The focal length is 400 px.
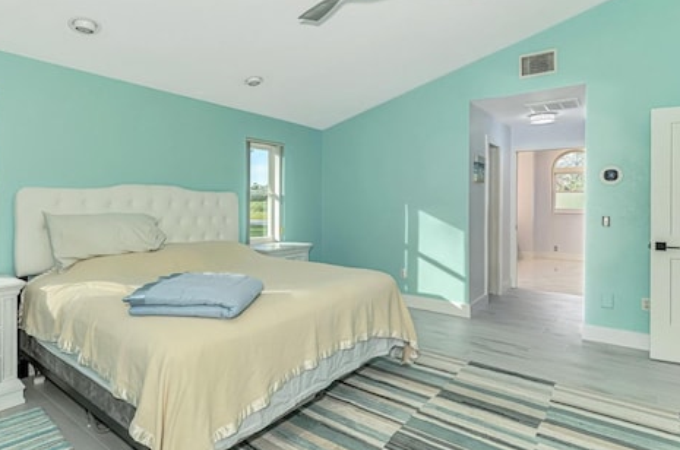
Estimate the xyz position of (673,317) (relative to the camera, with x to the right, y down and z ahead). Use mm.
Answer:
(2648, 727, 3512)

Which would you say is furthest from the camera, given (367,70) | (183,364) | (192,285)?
(367,70)

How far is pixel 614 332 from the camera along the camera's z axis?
3.88 m

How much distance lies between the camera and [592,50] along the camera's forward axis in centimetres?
378

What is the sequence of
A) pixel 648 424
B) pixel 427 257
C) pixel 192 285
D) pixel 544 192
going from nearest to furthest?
pixel 192 285 → pixel 648 424 → pixel 427 257 → pixel 544 192

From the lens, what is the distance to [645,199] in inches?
146

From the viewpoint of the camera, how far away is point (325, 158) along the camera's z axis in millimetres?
5598

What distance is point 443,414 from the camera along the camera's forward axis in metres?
2.52

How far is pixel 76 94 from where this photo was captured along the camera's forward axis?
9.82 feet

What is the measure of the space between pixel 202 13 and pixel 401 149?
9.35 feet

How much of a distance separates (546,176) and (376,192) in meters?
6.07

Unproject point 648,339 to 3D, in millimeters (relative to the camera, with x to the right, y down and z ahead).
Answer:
(2625, 968, 3761)

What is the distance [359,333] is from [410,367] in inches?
30.9

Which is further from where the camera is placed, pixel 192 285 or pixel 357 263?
pixel 357 263

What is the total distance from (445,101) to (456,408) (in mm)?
3201

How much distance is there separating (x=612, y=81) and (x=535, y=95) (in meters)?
0.63

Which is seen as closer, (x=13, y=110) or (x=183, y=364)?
(x=183, y=364)

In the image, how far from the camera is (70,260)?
267 cm

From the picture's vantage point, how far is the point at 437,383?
2.92 m

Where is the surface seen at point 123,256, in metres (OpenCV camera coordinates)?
(-1.60, 0.23, 2.86)

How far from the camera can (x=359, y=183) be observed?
208 inches

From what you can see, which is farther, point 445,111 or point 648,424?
point 445,111

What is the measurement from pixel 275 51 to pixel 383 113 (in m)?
1.96
